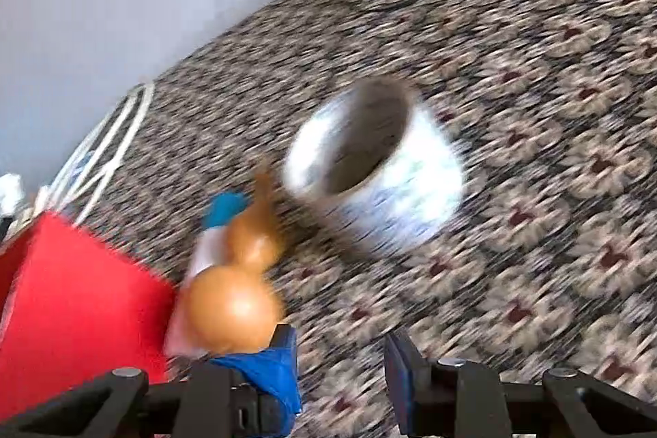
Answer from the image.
Operator: Please check if the cup at (379, 175)'s width goes beyond 0.24 metres. (yes/no)
Robot: no
Operator: Could you estimate how far the red box at (51, 315) is from the camera?
Robot: 0.274 metres
Operator: Determine whether the cup at (379, 175) or the gourd at (235, 288) is closer to the camera.
Robot: the cup
